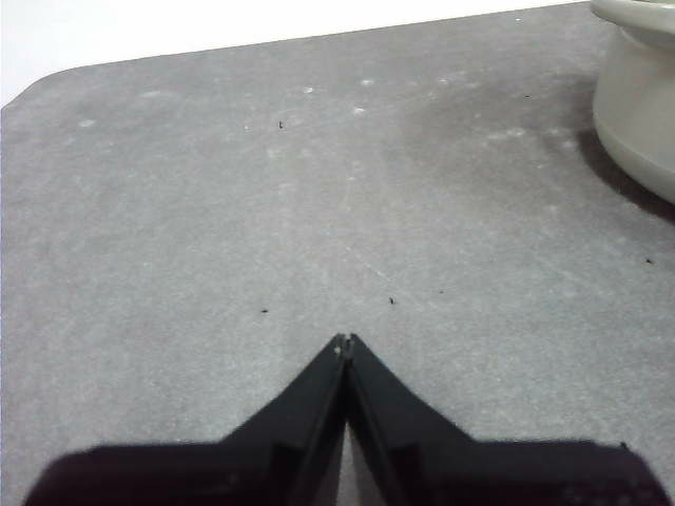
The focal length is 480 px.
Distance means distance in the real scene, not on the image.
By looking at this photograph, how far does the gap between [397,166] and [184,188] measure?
0.551 feet

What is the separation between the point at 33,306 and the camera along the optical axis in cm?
28.8

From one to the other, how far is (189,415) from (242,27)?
58.8 centimetres

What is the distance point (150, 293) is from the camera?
286 mm

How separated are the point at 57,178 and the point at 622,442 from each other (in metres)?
0.438

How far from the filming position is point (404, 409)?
89mm

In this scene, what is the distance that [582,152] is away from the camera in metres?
0.362

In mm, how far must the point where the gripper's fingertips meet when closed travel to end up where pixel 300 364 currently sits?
109

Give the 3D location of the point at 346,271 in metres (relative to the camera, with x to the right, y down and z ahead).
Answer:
(0.001, 0.011, 0.285)

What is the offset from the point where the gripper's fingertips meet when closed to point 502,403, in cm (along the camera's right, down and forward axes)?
(6.8, 3.8, 7.6)

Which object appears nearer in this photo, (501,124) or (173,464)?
(173,464)

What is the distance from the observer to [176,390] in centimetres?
23.1

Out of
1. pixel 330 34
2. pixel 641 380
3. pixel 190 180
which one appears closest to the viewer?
pixel 641 380

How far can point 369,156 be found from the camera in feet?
1.275

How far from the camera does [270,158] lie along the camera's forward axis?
40.1 centimetres

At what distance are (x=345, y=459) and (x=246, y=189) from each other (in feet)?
0.755

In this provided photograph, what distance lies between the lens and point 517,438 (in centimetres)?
19.6

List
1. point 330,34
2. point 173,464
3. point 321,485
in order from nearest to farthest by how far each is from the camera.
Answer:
point 173,464
point 321,485
point 330,34

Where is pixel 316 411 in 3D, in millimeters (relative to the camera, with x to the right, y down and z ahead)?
(-5, 29, 88)

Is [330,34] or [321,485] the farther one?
[330,34]

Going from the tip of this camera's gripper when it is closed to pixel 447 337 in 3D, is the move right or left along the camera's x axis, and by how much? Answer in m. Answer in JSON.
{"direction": "right", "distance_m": 0.051}

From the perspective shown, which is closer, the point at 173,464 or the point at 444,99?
the point at 173,464

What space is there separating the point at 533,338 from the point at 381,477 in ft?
0.575

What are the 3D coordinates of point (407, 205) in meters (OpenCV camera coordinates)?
(0.043, -0.034, 0.331)

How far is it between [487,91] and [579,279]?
0.873 feet

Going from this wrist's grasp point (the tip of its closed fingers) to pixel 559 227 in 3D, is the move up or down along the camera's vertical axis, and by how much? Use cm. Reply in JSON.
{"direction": "up", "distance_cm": 4.3}

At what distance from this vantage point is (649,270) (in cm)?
26.2
